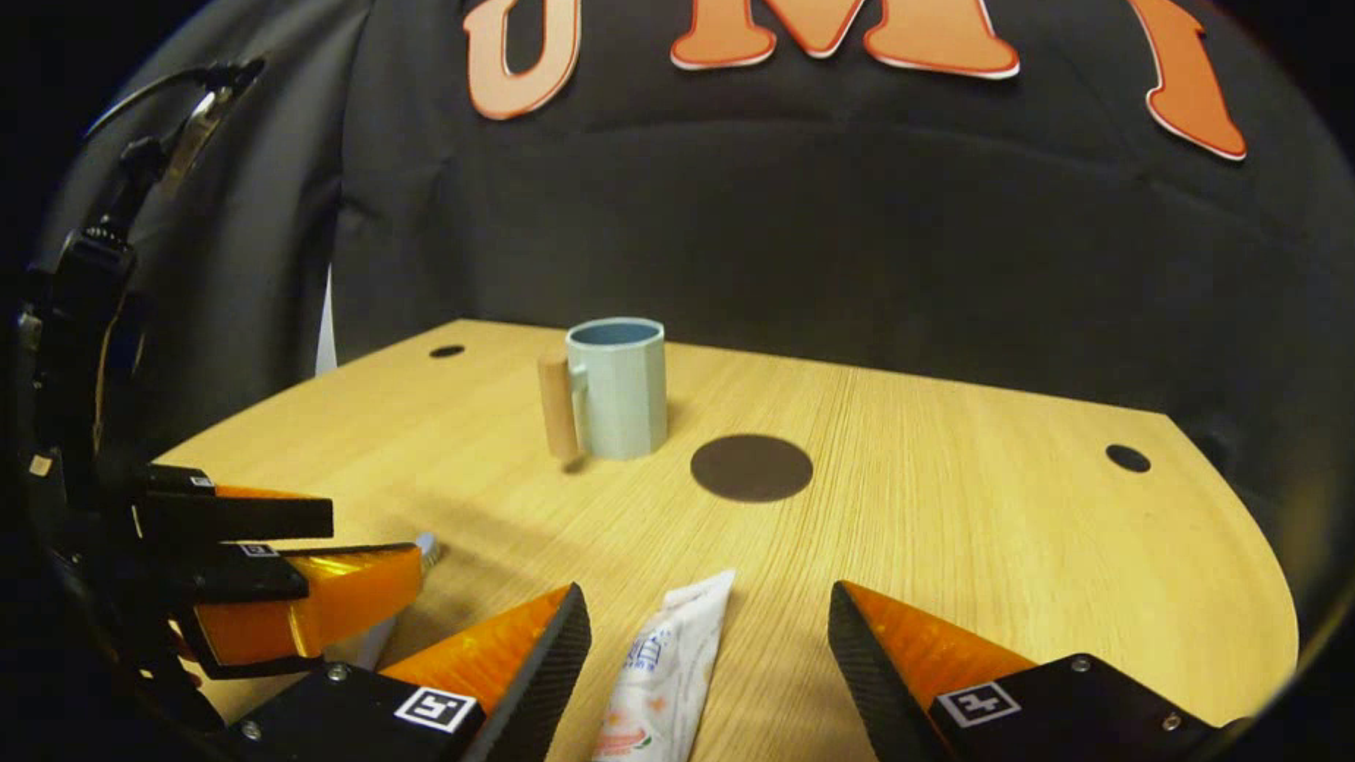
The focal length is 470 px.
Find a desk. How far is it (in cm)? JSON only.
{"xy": [1005, 541], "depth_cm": 26.0}
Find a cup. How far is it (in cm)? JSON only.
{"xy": [617, 387], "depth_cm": 33.8}
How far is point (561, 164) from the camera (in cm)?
52.6
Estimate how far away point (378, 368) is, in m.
0.571
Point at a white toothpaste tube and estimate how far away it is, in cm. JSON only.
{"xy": [656, 702], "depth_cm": 15.8}
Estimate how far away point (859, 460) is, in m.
0.367
